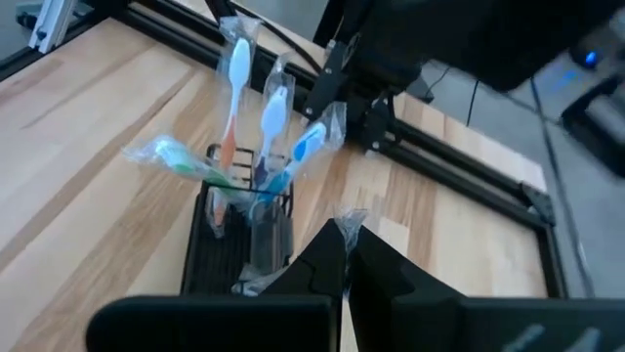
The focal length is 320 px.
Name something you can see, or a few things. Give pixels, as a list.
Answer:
- clear-wrapped toothbrush (348, 224)

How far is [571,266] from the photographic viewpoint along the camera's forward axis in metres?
1.819

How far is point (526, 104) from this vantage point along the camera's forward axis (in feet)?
9.084

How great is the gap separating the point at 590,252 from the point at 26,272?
8.576 ft

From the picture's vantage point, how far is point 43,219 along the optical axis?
280 mm

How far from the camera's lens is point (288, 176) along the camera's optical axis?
0.804 ft

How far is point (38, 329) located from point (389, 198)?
1.258ft

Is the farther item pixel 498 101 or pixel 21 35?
pixel 498 101

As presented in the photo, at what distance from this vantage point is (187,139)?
1.238 ft

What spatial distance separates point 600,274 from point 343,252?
2.532 m

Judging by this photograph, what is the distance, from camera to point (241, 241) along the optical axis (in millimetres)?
316

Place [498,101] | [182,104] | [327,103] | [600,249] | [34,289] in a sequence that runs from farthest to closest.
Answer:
[498,101]
[600,249]
[327,103]
[182,104]
[34,289]

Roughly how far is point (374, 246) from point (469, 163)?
499 millimetres

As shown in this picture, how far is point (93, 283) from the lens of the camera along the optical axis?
0.880 feet

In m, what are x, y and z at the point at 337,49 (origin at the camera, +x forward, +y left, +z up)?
(0.530, -0.042, 0.213)

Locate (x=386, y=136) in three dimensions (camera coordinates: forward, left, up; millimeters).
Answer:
(479, -111, 61)

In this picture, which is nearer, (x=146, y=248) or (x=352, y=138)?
(x=146, y=248)

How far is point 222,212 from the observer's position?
30.7 cm
